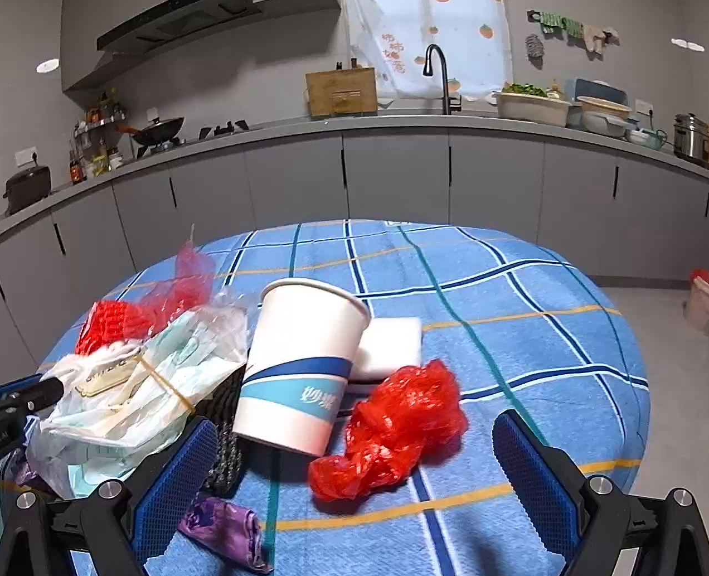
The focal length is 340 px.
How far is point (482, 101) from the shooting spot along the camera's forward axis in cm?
166.2

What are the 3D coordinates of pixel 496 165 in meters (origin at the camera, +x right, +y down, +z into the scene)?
(0.585, -0.517, 1.287)

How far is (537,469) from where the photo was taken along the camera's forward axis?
71mm

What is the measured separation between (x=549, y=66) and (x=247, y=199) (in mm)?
1837

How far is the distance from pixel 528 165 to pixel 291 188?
3.329 feet

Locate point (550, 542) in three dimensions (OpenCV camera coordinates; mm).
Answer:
(49, 61, 57)

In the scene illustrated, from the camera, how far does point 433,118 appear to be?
4.005 ft

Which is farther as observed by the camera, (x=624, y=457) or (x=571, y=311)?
(x=571, y=311)

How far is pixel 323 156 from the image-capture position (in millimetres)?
1346

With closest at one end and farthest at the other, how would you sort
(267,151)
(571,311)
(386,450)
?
(386,450)
(571,311)
(267,151)

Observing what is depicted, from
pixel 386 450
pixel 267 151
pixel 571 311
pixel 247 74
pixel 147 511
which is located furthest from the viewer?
pixel 247 74

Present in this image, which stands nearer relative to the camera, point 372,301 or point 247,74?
point 372,301

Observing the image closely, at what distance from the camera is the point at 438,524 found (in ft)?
0.423

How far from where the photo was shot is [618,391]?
193mm

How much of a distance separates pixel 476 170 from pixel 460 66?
83.9cm

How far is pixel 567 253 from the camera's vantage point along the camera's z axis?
142.1cm

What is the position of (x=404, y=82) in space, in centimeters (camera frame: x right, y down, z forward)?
(27.6, -113.8, 164.2)

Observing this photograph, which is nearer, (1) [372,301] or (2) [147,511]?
(2) [147,511]

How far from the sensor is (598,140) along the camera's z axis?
1140mm

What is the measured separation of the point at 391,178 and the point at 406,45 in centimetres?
96.8

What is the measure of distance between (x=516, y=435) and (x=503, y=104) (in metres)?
1.639

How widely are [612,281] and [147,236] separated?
246.2 cm

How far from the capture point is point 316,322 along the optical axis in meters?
0.180
